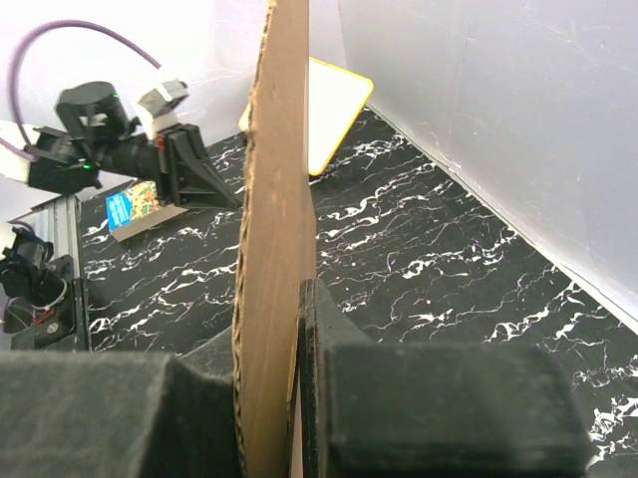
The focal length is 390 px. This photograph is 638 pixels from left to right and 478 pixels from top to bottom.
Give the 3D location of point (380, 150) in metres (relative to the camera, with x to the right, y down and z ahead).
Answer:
(0.128, -0.194, 0.828)

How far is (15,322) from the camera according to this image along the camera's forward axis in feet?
2.296

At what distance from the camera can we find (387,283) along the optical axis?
61.9 cm

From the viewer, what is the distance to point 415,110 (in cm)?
80.4

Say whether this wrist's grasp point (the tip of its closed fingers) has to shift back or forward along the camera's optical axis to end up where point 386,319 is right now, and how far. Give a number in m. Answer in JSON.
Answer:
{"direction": "forward", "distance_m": 0.431}

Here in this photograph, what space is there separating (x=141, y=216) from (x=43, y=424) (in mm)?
826

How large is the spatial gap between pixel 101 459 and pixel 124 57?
0.926 meters

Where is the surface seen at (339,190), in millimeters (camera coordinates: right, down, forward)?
(39, -102, 771)

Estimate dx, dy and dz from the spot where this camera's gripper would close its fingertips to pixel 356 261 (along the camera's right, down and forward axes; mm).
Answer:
(69, 14, 507)

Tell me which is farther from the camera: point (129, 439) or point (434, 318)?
point (434, 318)

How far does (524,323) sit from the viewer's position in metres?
0.541

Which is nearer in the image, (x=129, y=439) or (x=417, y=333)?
(x=129, y=439)

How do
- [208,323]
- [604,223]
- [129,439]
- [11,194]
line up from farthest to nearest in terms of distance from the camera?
[11,194] > [208,323] > [604,223] > [129,439]

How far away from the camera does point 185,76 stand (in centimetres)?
85.4

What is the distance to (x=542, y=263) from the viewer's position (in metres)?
0.594

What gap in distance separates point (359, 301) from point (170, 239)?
1.306 feet

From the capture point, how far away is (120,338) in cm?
64.0

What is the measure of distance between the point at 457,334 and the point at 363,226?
24.8cm

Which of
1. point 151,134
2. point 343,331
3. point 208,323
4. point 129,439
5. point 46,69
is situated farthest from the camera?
point 46,69

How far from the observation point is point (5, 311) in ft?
2.352

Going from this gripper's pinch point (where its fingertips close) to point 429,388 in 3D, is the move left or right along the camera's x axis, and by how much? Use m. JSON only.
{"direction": "right", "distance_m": 0.017}

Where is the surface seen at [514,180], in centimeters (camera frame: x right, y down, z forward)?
(31.5, -10.0, 62.9)

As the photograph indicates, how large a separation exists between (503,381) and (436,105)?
779 mm

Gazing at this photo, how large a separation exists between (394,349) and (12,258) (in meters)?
0.746

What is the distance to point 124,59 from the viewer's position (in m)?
0.782

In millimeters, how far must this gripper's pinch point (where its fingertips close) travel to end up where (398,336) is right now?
444
